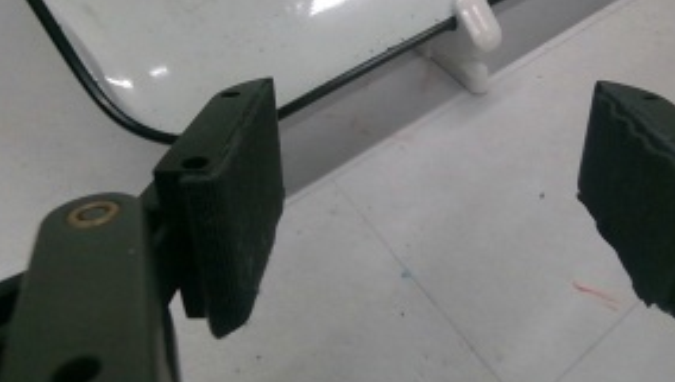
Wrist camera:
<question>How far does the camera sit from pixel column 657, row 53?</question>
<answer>Roughly 20 centimeters from the viewpoint.</answer>
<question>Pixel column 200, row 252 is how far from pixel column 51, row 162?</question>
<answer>I get 14 centimeters.</answer>
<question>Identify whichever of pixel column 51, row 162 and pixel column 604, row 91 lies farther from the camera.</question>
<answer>The more distant is pixel column 51, row 162.</answer>
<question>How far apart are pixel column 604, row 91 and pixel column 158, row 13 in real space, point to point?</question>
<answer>About 12 centimeters, straight-line.</answer>
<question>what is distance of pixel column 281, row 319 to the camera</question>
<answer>Maybe 15 centimeters.</answer>
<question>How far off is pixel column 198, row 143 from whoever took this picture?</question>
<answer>About 9 centimeters.</answer>
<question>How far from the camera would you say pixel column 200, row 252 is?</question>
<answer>Around 8 centimeters.</answer>
